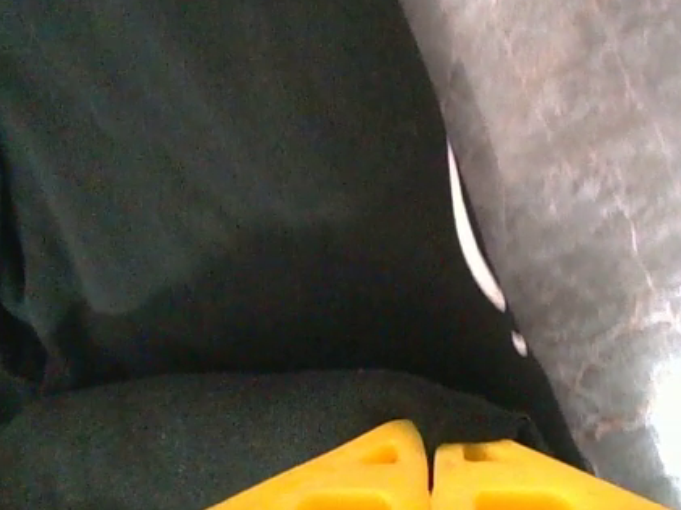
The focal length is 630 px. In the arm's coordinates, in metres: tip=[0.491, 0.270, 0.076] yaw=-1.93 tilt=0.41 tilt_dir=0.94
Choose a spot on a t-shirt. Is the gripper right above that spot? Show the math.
T-shirt: at (201, 123)
Going straight down, the gripper lands at: (512, 325)
Error right in the picture: about -0.067 m
Error up in the picture: about 0.038 m
Picture right, in the arm's axes = (cos(yaw), sin(yaw)) = (cos(-1.93), sin(-1.93)) = (-0.352, -0.936)
Picture up, in the arm's axes = (-sin(yaw), cos(yaw)) = (0.936, -0.352)
Move = error right * picture right + error up * picture up = -0.067 * (-0.352, -0.936) + 0.038 * (0.936, -0.352) = (0.059, 0.049) m
Target = tip + move = (0.491, 0.270) + (0.059, 0.049) = (0.550, 0.319) m
Distance to move = sqrt(0.059^2 + 0.049^2) = 0.077 m
Lined up (within 0.02 m)? 0.077 >= 0.02, so no
